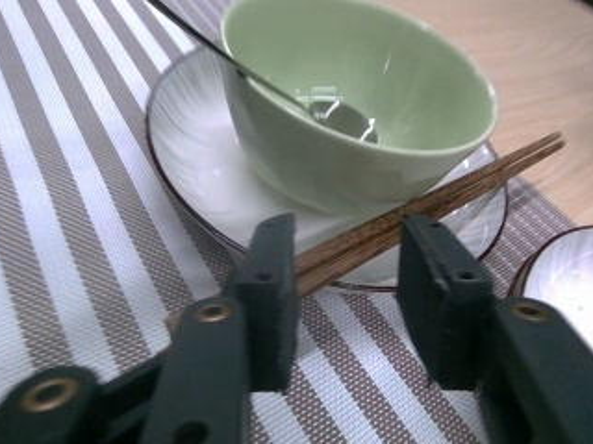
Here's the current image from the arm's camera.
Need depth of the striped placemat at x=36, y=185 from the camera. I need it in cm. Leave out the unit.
18.1
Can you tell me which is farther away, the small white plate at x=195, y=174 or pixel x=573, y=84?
pixel x=573, y=84
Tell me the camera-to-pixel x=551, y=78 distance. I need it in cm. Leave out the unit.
39.3
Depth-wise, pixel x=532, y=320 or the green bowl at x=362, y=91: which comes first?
pixel x=532, y=320
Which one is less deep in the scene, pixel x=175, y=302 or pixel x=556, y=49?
pixel x=175, y=302
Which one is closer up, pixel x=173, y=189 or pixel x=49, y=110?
pixel x=173, y=189
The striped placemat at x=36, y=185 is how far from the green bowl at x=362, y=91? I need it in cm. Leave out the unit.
17.1
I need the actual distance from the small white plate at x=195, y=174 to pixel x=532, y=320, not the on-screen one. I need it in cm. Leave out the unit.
15.9
